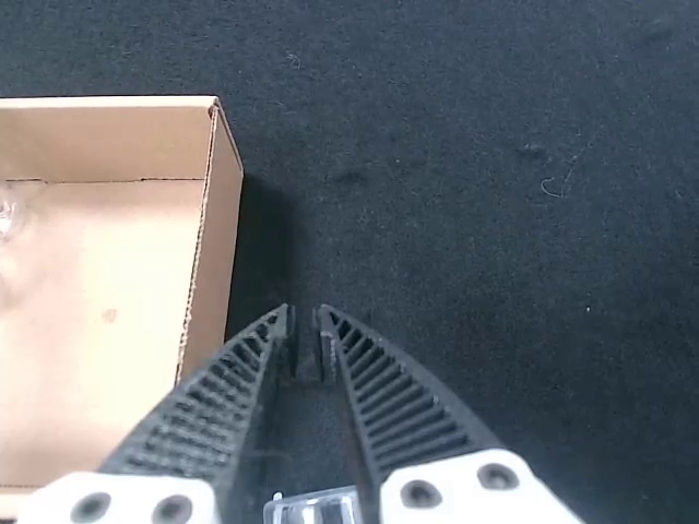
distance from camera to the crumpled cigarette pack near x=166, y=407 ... can't see any crumpled cigarette pack
